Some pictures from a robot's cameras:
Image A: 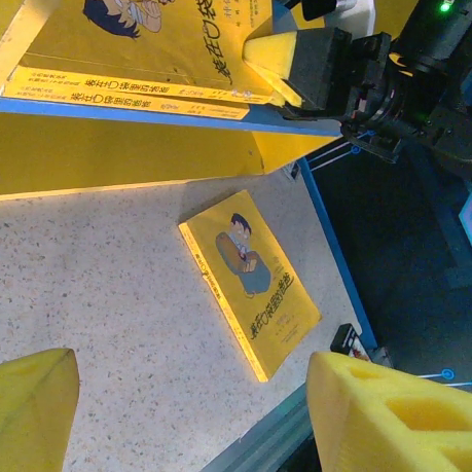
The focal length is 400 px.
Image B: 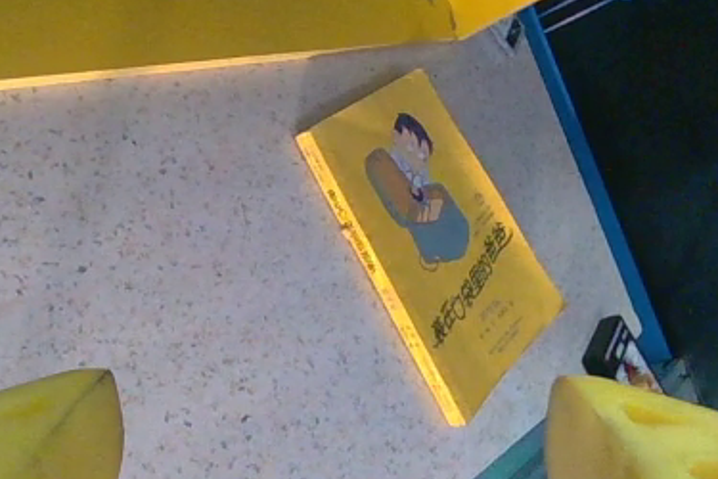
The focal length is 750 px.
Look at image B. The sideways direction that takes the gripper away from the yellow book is left.
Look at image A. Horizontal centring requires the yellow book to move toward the right.
